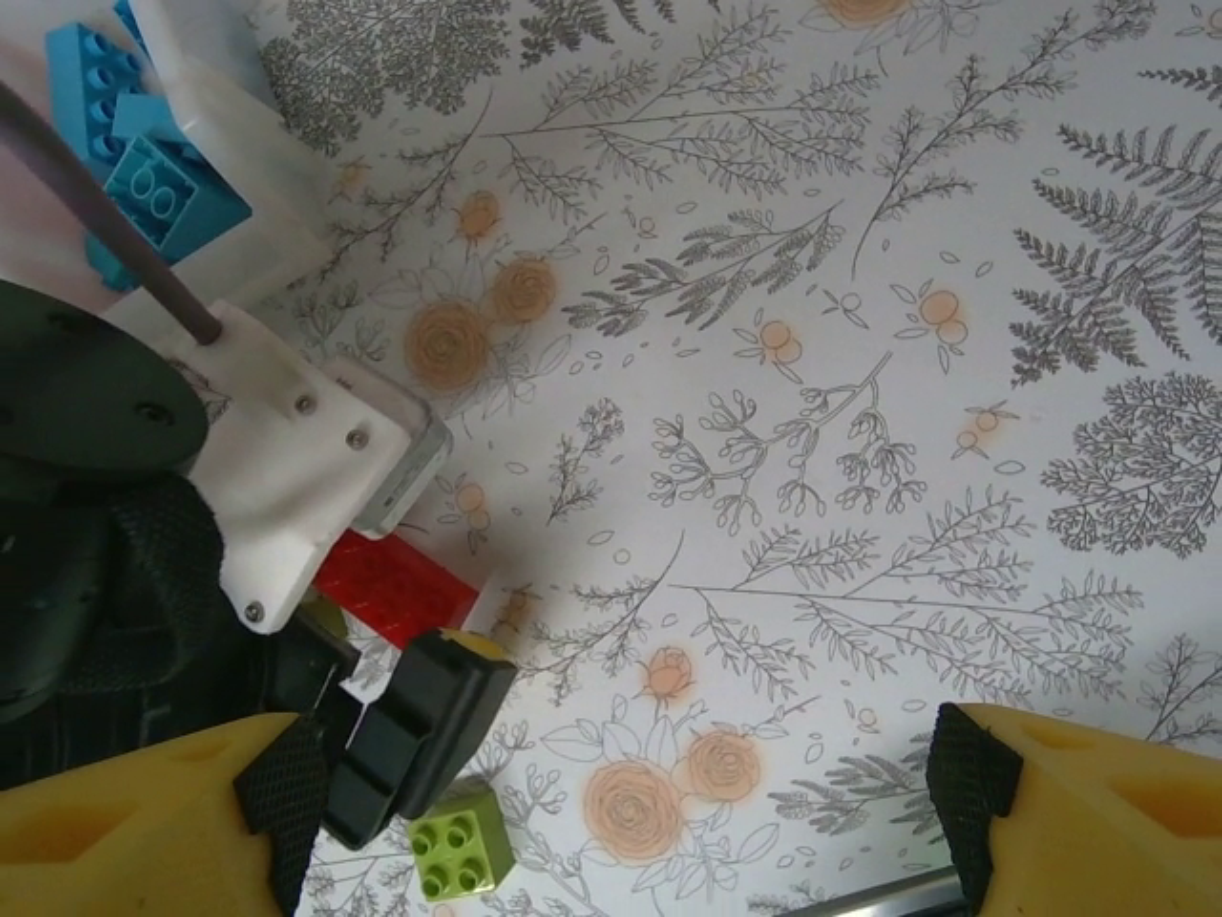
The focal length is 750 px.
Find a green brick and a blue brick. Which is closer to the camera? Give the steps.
Green brick: at (461, 841), depth ≈ 28.7 cm
Blue brick: at (90, 71), depth ≈ 33.3 cm
Compare the depths: 28.7 < 33.3
Answer: green brick
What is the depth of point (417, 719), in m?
0.223
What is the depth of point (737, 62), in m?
0.286
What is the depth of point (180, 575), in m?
0.138
